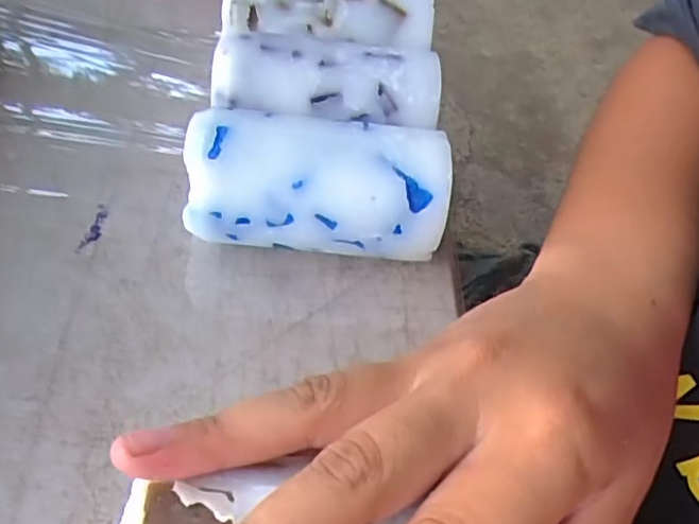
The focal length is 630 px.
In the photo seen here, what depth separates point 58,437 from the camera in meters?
0.201

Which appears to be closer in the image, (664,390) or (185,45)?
(664,390)

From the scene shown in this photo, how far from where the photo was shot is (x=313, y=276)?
249 mm

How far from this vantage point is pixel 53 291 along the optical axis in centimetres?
23.4

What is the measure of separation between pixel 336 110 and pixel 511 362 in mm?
133

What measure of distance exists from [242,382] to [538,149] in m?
1.285

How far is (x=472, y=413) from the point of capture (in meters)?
0.149

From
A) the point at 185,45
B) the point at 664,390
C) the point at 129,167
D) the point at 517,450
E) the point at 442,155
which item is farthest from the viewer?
the point at 185,45

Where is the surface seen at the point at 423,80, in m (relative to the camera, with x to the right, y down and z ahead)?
(0.030, -0.073, 0.254)

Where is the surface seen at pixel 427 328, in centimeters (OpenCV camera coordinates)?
(3.0, 2.5, 24.1)

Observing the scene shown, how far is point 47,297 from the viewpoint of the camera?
23.3 centimetres

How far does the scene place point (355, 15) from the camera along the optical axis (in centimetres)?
27.8

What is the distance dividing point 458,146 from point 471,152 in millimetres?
30

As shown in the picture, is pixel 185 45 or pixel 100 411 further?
pixel 185 45

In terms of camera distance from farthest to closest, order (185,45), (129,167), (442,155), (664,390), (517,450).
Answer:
(185,45)
(129,167)
(442,155)
(664,390)
(517,450)

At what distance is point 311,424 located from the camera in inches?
6.16

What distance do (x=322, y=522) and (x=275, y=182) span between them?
122 millimetres

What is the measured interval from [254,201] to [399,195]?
5.1 centimetres

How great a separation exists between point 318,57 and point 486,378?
0.504 ft

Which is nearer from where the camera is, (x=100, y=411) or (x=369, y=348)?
(x=100, y=411)

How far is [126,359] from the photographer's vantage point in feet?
0.722

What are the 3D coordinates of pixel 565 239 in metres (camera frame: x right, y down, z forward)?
(0.076, -0.008, 0.223)

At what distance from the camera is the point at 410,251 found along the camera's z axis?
23.8cm
